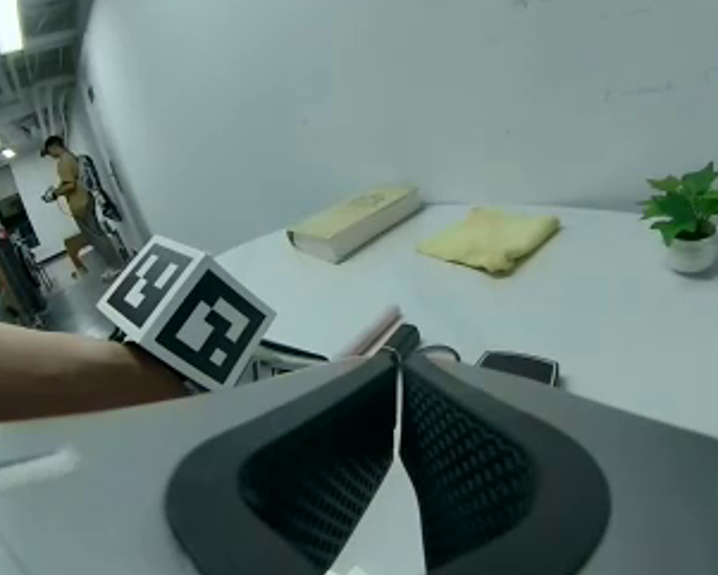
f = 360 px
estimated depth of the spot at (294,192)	100.7 cm
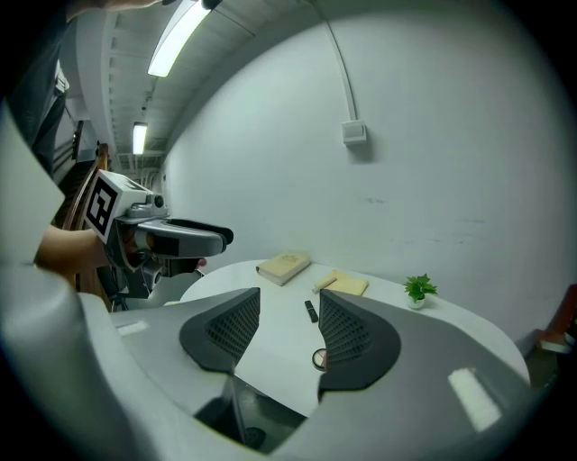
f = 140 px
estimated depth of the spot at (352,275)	54.7 cm
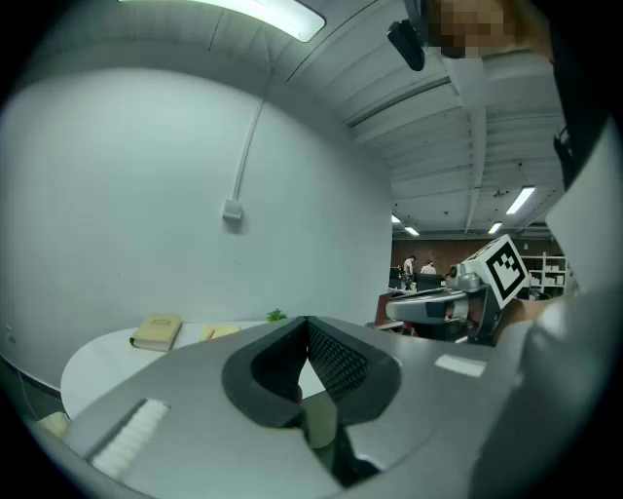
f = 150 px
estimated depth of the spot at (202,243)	61.2 cm
